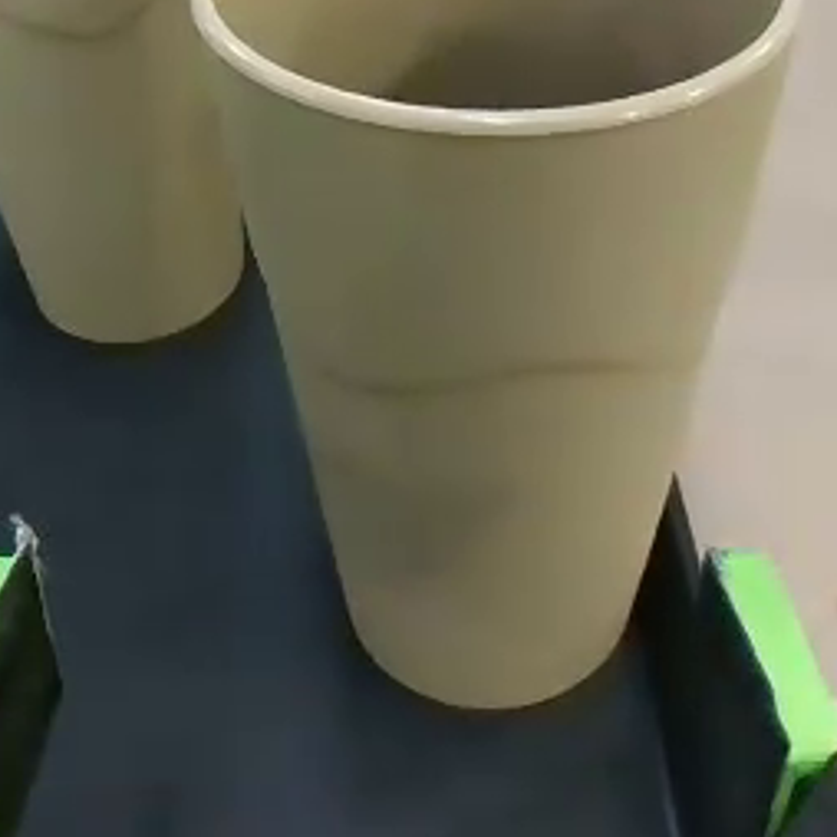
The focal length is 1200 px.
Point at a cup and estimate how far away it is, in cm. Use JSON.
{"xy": [505, 57], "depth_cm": 21.8}
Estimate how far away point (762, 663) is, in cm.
10.8
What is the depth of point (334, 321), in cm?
16.8
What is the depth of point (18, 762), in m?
0.12
